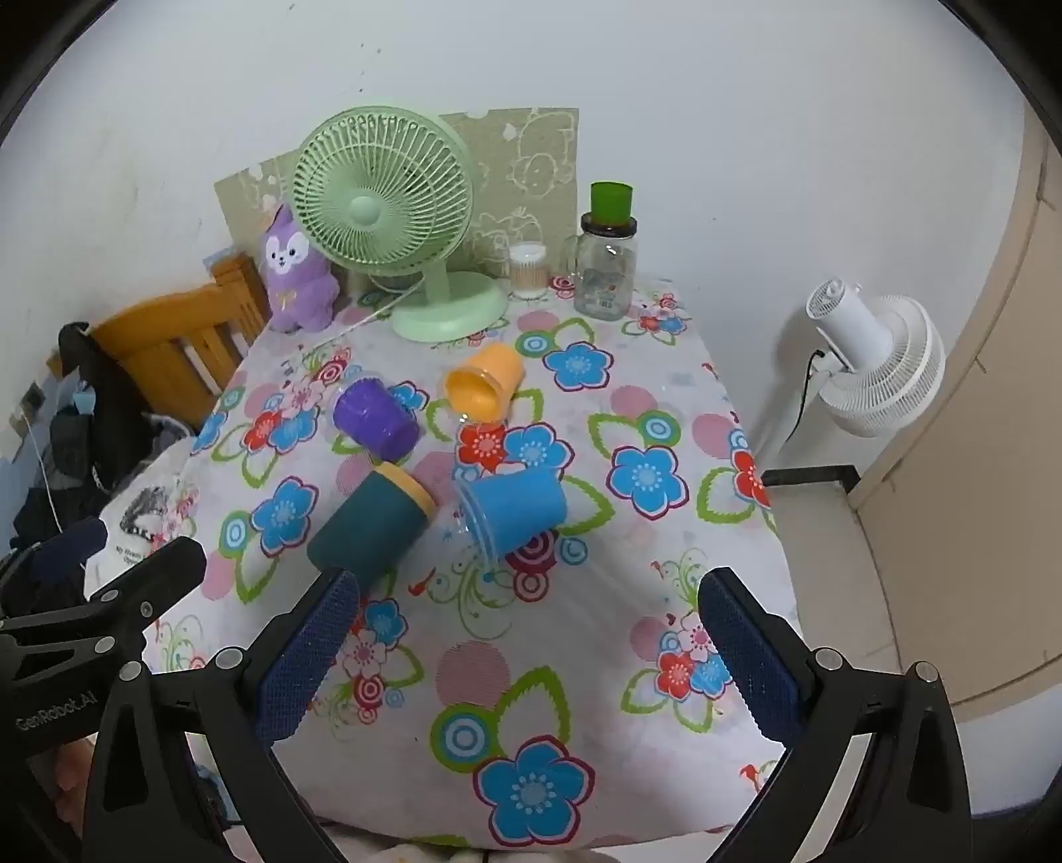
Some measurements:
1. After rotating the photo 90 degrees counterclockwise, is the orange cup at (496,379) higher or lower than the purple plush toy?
higher
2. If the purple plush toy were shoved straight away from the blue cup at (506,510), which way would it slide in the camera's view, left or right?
left
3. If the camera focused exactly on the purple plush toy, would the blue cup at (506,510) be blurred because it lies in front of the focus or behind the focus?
in front of the focus
